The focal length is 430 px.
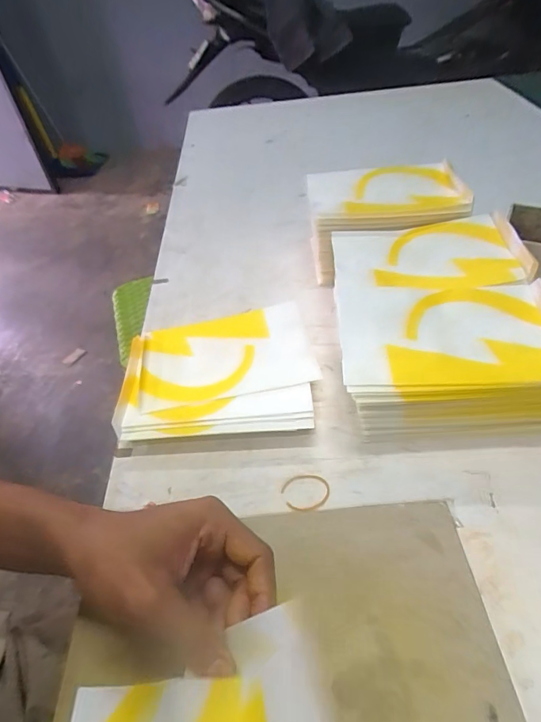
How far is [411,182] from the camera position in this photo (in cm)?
52.9

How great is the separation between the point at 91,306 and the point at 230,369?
1.396 metres

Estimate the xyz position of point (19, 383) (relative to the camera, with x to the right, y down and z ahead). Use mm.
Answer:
(-845, 76, 1443)

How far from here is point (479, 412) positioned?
357 millimetres

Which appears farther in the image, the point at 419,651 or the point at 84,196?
the point at 84,196

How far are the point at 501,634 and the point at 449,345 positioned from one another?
0.211 metres

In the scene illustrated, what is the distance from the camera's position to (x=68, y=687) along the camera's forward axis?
27.8 centimetres

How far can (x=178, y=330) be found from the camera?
472mm

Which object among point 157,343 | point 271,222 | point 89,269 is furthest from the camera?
point 89,269

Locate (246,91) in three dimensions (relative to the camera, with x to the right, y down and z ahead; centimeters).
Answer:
(-11.0, -120.8, 192.3)

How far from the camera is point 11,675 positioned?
343 mm

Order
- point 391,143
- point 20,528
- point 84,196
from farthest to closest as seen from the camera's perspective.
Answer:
point 84,196 → point 391,143 → point 20,528

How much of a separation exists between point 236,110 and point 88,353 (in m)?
0.920

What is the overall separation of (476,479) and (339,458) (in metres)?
0.113

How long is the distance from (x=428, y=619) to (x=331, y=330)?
0.296m

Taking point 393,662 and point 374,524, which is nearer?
point 393,662

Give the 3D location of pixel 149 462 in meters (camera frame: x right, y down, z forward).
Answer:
(-0.111, 0.093, 0.393)

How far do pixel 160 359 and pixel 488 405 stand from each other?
1.022ft

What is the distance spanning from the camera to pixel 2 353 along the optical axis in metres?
1.575

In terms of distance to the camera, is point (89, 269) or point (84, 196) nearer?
point (89, 269)

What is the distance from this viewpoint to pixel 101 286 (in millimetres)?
1771

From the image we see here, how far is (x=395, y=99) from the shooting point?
3.382 ft

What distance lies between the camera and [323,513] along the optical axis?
0.346 metres
